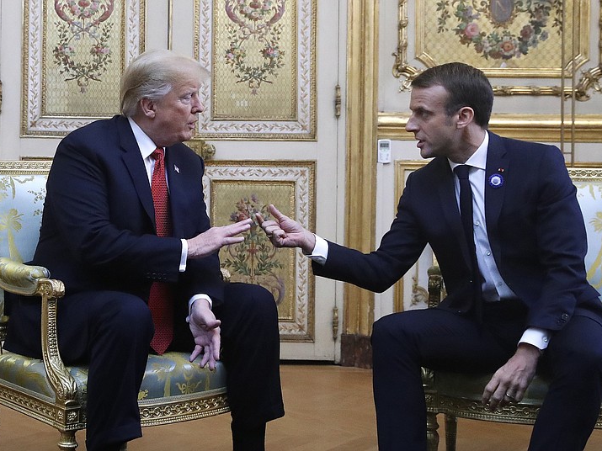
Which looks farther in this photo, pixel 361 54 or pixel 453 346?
pixel 361 54

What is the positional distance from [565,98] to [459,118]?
2.10m

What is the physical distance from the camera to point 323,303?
14.3 feet

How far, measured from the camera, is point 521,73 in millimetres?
4187

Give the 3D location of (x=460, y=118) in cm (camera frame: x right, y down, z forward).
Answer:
(43, -29, 230)

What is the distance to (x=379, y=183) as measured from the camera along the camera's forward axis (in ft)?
14.1

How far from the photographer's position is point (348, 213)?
14.1 ft

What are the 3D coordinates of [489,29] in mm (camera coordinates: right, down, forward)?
(934, -973, 4230)

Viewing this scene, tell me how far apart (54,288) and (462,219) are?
1.08 metres

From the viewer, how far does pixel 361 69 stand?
4290mm

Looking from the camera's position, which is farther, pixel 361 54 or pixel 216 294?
pixel 361 54

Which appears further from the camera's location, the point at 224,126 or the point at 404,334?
the point at 224,126

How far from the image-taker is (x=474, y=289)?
7.41ft

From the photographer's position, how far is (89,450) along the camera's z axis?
6.67 ft

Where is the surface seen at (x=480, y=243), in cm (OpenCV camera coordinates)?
(48, 5, 228)

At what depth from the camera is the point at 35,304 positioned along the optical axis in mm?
2316

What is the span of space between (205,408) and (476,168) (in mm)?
969

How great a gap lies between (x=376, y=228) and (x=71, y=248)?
2.29 meters

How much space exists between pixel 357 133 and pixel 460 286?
2.09 metres

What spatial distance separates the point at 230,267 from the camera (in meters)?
4.38

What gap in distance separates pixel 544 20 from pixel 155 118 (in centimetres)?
252
